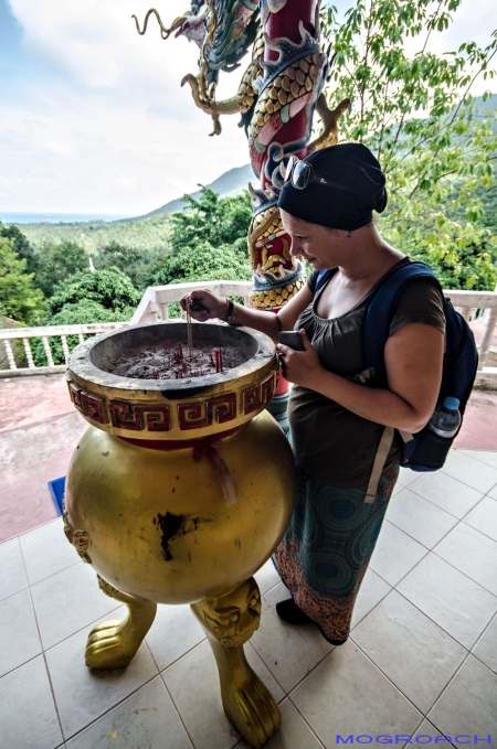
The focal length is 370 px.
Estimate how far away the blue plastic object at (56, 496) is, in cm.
257.2
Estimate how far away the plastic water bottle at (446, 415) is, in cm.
102.7
